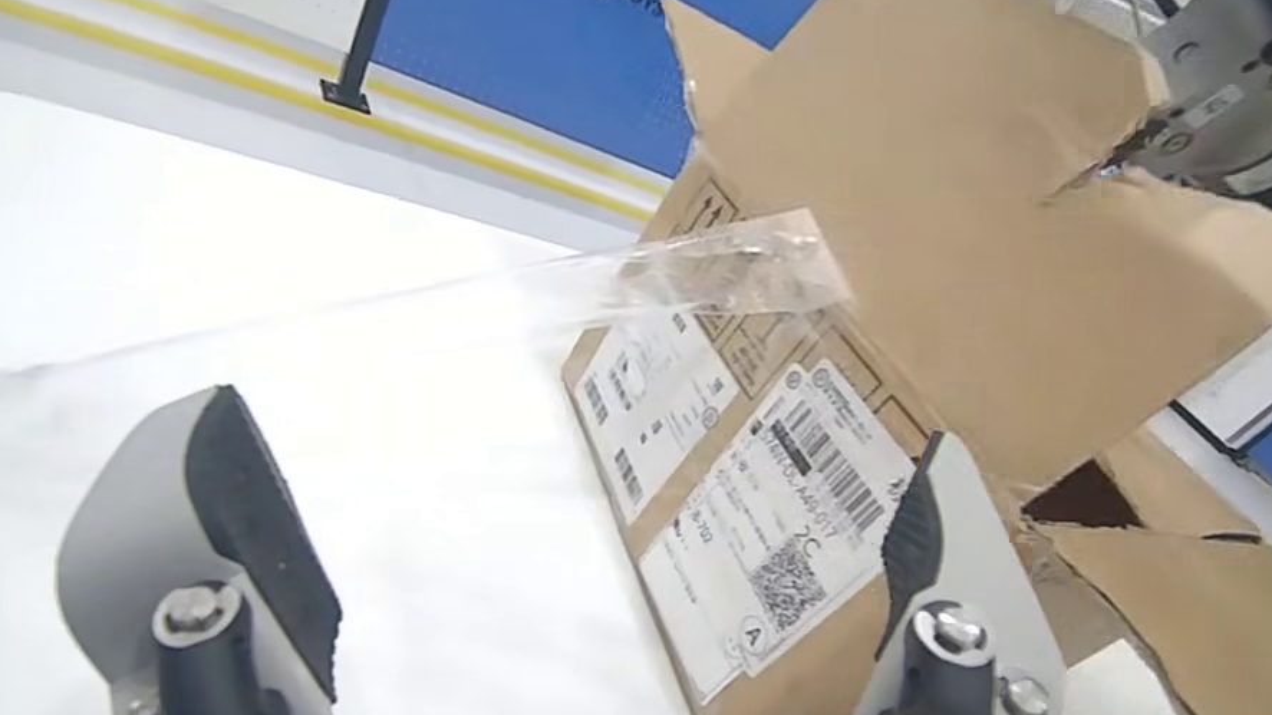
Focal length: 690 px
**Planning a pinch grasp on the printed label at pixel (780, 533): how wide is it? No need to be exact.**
Approximately 8 cm.

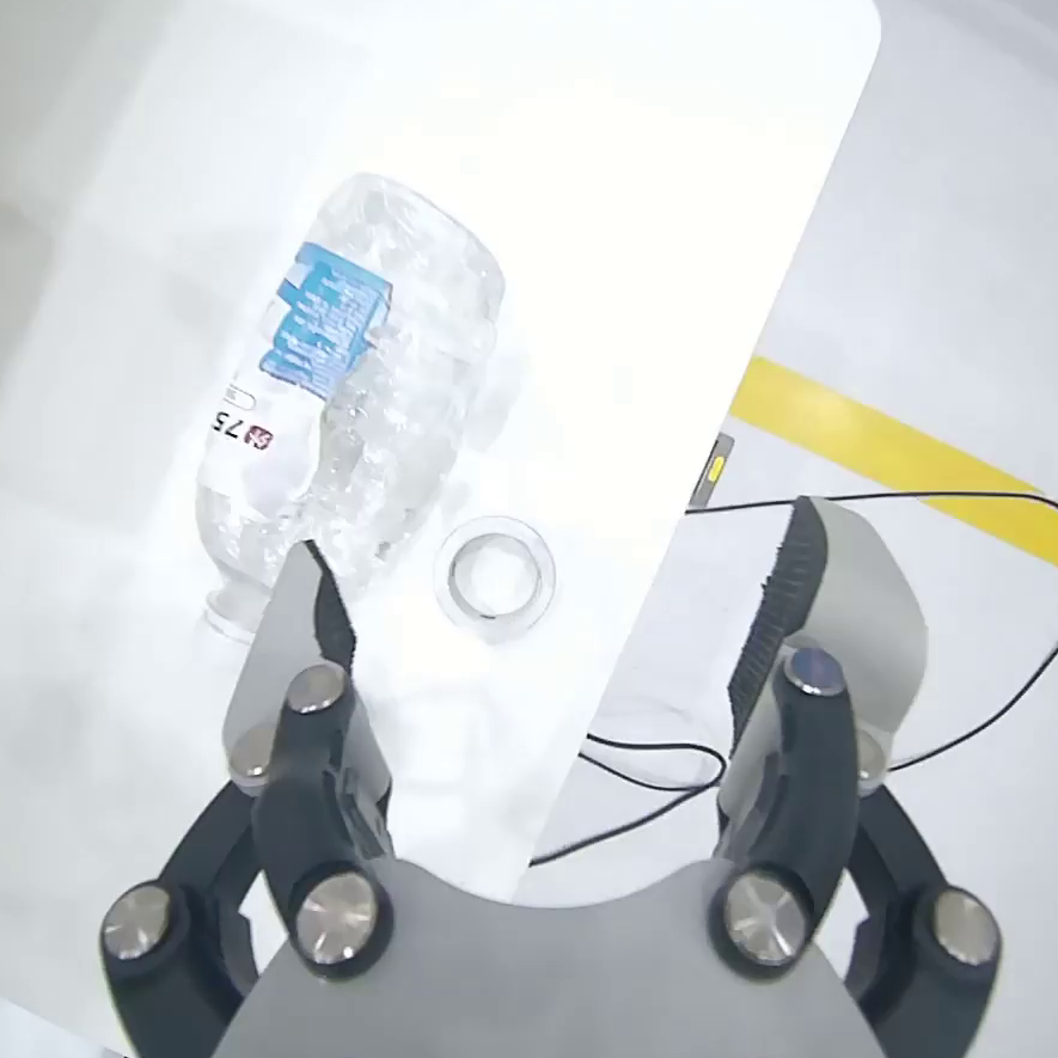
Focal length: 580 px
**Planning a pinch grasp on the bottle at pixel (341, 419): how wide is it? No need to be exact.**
Approximately 8 cm.

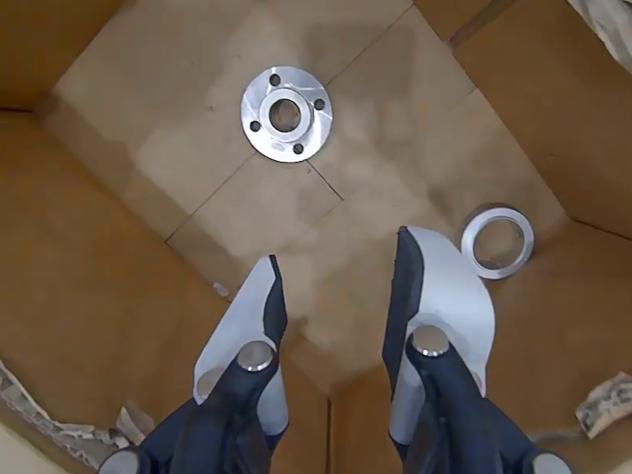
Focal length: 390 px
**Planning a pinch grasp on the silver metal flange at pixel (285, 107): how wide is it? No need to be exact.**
Approximately 6 cm.

